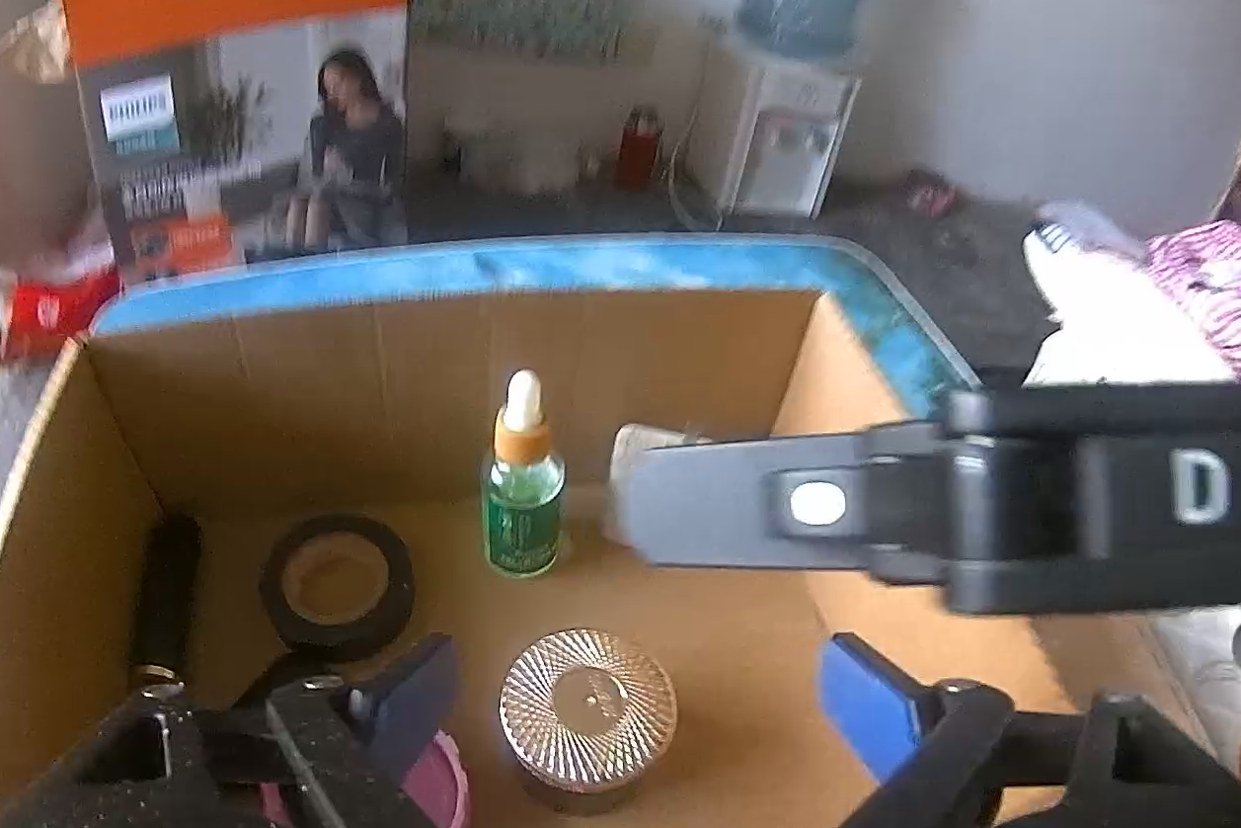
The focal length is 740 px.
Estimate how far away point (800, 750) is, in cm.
28.9
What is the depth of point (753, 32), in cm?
136.1
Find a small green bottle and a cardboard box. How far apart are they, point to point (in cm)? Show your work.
Small green bottle: pixel (525, 474), depth ≈ 28.8 cm
Cardboard box: pixel (263, 421), depth ≈ 28.4 cm
Gap in the image plane ≈ 11.7 cm
Depth gap = 28.8 − 28.4 = 0.4 cm
Total distance = √(gap in the image plane² + depth gap²) = √(11.7² + 0.4²) = 11.7 cm
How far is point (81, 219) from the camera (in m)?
1.027
